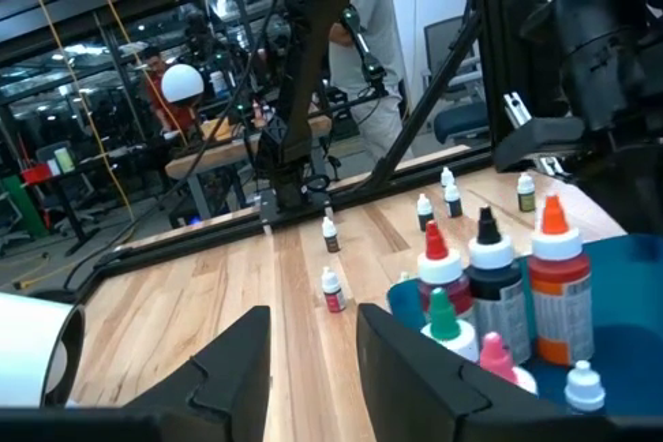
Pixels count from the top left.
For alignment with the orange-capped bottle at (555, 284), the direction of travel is right.
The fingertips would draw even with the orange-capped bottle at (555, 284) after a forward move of 15.2 cm.
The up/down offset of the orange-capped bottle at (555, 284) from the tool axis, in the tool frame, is 5.7 cm down.
